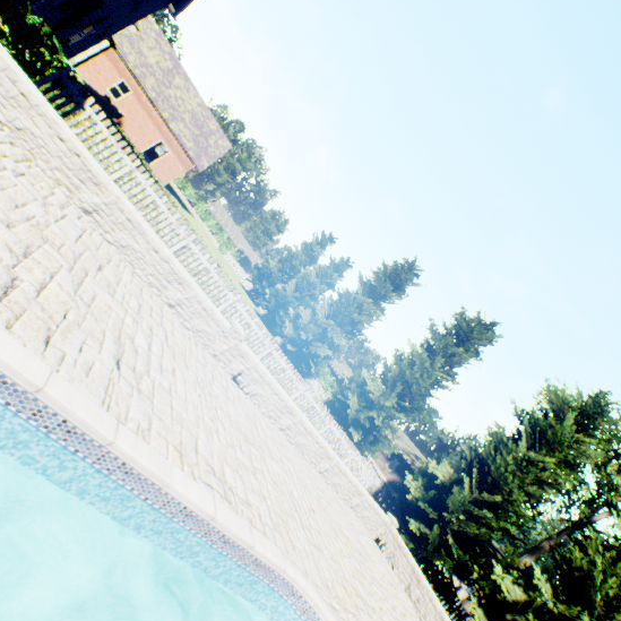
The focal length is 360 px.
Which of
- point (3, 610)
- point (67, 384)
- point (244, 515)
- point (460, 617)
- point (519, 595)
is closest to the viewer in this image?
point (67, 384)

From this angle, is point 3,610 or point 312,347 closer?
point 3,610

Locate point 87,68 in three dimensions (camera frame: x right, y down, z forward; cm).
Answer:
(-1719, -1879, 2778)

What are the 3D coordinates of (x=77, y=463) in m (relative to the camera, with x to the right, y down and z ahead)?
(-2.26, 1.48, 3.70)

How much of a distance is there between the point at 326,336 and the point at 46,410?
26.7 m

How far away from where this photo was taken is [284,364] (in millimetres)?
14099

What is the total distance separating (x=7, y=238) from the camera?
4.27m

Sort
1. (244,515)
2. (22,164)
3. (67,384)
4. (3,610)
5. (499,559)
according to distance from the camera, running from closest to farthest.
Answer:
1. (67,384)
2. (3,610)
3. (244,515)
4. (22,164)
5. (499,559)

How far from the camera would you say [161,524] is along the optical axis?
14.3ft

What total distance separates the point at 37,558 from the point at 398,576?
1307 cm

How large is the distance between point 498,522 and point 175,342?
16.6 metres

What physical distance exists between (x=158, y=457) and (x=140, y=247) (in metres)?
4.96

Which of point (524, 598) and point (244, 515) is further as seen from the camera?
point (524, 598)

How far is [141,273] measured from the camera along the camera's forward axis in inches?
311

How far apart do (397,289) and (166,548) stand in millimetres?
27059

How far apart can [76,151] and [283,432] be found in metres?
8.59

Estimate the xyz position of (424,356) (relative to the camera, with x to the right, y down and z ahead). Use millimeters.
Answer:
(6308, 2504, 19769)

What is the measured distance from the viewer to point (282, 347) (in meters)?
34.9

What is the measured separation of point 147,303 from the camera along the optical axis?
734 cm

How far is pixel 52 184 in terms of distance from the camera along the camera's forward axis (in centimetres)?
669

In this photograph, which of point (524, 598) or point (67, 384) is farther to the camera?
point (524, 598)

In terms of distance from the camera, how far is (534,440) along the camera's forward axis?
55.5 feet

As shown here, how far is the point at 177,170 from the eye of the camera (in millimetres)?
32537
